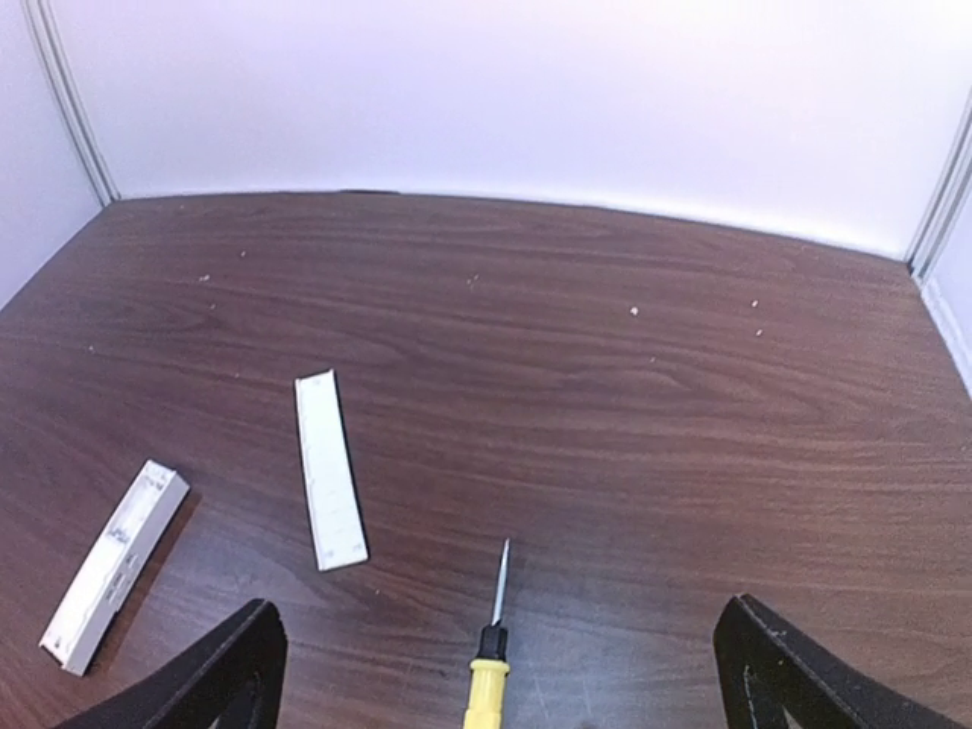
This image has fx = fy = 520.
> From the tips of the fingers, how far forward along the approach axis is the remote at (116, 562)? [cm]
10.5
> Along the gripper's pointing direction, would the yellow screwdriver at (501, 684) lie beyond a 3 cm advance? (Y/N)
Y.
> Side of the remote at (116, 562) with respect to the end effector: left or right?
left
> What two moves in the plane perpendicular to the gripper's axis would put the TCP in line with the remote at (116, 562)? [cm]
23.0 left, 12.0 down
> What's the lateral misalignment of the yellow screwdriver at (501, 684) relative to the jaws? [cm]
0.2 right
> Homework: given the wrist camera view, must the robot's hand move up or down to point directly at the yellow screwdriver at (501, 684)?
down
